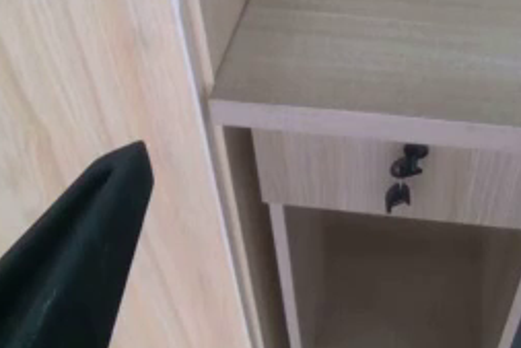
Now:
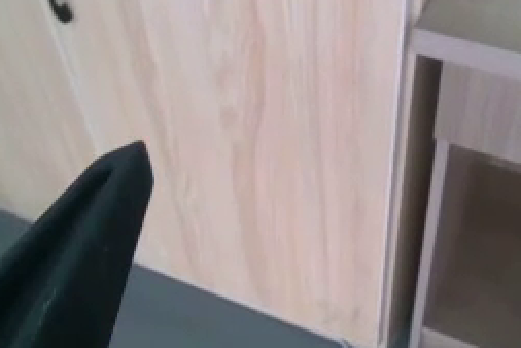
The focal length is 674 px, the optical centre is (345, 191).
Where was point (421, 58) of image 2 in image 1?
[227, 129]
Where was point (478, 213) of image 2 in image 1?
[343, 240]
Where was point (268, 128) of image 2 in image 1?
hidden
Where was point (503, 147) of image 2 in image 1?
[336, 199]
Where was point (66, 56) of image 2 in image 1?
out of view
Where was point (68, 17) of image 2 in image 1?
out of view
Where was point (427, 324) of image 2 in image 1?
out of view
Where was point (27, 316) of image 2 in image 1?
on the gripper
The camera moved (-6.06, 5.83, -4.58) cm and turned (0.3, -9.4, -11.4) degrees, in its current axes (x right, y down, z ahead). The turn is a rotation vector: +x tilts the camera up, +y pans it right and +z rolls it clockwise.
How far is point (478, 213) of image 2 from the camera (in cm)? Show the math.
Same point in image 1: (343, 240)
Lens distortion: small
Corrected for the turn = (343, 240) rotated by (-0.3, 9.4, 11.4) degrees = (444, 254)
Disparity in y = 254 - 213 = 41 px
Pixels from centre = 254 - 191 = 63 px
Depth = (focal length · move down - pixels from centre · move ahead) / disparity = (674 · 5.83 - 63 · (-4.58)) / 41 = (3929.42 - (-288.54)) / 41 = 4217.96 / 41 = 102.9 cm
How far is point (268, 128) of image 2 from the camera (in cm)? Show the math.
Same point in image 1: hidden, so can't triangulate
Depth ≈ 69.3 cm
